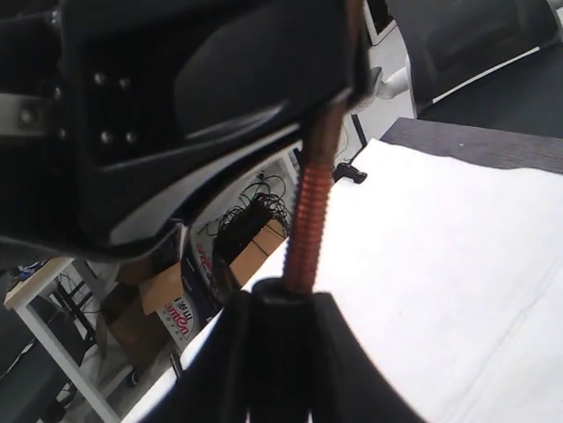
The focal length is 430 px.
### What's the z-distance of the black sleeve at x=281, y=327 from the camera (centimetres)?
approx. 9.9 cm

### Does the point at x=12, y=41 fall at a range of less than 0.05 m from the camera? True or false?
false

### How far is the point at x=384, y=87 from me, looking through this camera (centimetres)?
approx. 125.2 cm

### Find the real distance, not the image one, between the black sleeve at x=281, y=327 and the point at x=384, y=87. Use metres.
approx. 1.231 m

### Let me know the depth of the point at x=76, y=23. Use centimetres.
approx. 8.6 cm

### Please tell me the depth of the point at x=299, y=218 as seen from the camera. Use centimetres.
approx. 9.6 cm

